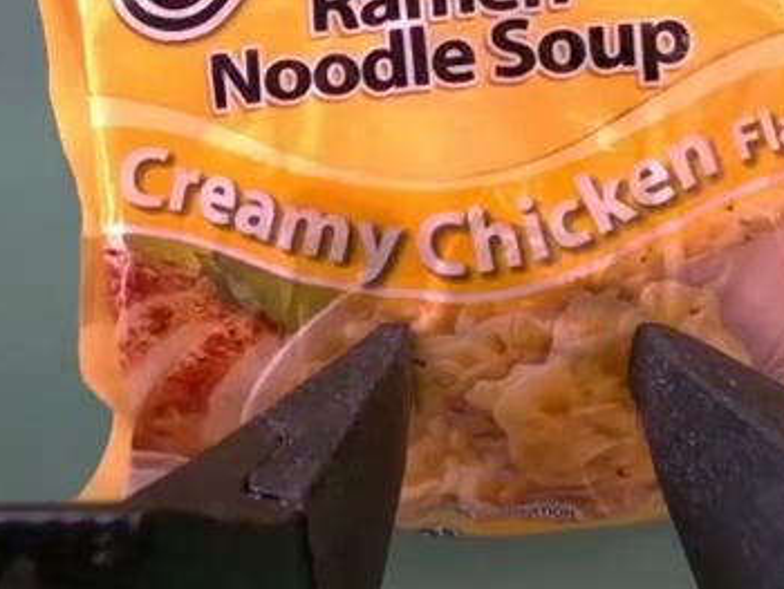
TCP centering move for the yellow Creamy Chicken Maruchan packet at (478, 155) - 8 millimetres left, 31 millimetres up
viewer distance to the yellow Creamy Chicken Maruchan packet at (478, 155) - 97 millimetres
